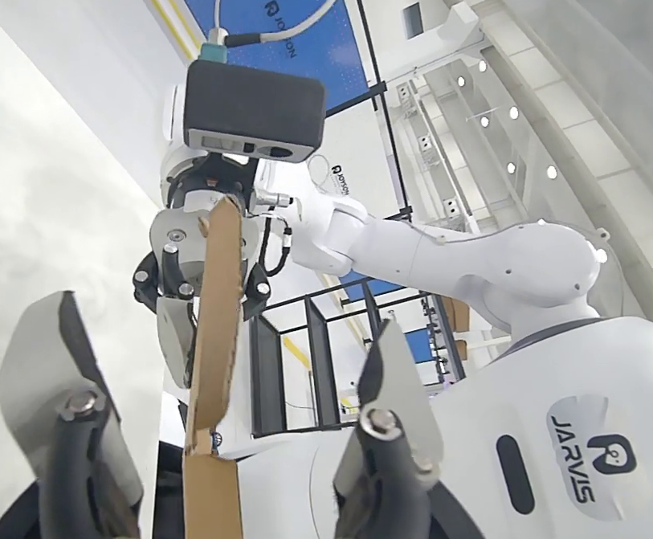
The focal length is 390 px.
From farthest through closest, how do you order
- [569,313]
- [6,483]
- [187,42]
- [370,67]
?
[370,67] > [187,42] > [569,313] > [6,483]

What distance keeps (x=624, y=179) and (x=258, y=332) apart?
13.886ft

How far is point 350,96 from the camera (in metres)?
3.099

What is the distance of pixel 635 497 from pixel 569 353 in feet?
0.448

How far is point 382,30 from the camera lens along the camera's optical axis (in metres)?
5.790

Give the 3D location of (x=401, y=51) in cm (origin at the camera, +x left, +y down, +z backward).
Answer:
(-94.4, -283.1, -566.3)

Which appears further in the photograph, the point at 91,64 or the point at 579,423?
the point at 91,64

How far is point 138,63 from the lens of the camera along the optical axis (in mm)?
2070

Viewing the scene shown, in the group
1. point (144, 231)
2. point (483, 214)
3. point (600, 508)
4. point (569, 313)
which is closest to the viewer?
point (600, 508)

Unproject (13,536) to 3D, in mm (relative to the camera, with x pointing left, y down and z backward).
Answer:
(59, 51, -56)

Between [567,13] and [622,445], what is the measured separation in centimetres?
568.5

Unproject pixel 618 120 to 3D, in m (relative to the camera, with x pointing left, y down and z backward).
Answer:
(-2.908, -1.475, -4.556)

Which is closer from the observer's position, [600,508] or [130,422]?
[600,508]

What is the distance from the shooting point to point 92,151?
1.682ft

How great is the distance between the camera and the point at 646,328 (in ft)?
1.399

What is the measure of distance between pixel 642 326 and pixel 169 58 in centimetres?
282.5

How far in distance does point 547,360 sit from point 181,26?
309.8 centimetres

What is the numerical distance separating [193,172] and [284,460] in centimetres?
47.3

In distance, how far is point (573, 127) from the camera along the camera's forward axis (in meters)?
4.849

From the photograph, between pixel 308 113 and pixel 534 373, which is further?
pixel 534 373

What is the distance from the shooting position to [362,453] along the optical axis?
0.285ft

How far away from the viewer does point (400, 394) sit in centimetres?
10.1

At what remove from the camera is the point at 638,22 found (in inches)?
160.25
